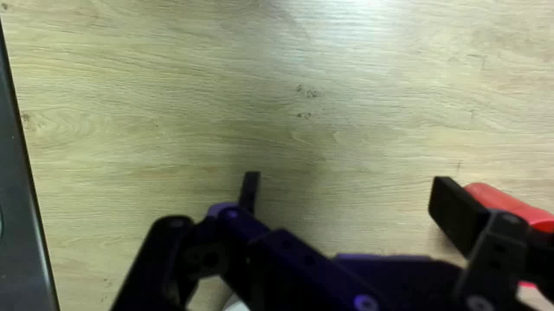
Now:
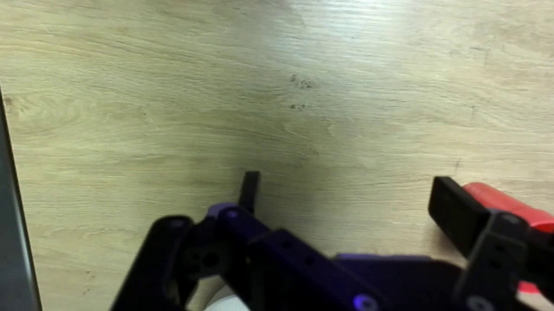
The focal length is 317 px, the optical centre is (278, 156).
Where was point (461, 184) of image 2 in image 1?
[462, 184]
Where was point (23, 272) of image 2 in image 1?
[42, 280]
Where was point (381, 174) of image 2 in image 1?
[385, 177]
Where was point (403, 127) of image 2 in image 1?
[405, 132]
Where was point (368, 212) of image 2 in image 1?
[373, 214]
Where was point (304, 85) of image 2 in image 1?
[309, 94]
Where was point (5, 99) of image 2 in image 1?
[22, 116]
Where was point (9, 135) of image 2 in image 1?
[27, 150]
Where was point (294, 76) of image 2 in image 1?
[300, 86]
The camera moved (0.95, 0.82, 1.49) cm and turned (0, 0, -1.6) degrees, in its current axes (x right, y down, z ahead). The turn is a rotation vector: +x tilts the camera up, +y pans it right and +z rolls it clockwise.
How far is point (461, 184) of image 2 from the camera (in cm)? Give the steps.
Match in image 1: (462, 184)
Lens distortion: small
With the camera's turn undone = (462, 184) rotated by (0, 0, 1.6) degrees = (461, 189)
Parallax in y = 189 - 184 = 5 px, too small to triangulate
Depth ≈ 36.7 cm
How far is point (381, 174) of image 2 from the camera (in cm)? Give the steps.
Match in image 1: (385, 177)
Lens distortion: small
With the camera's turn undone = (385, 177) rotated by (0, 0, 1.6) degrees = (384, 180)
Parallax in y = 180 - 174 = 6 px, too small to triangulate
Depth ≈ 36.6 cm
